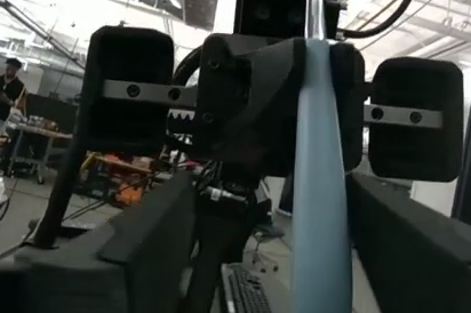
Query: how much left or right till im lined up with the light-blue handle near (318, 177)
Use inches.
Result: Maybe 0.4in to the right.
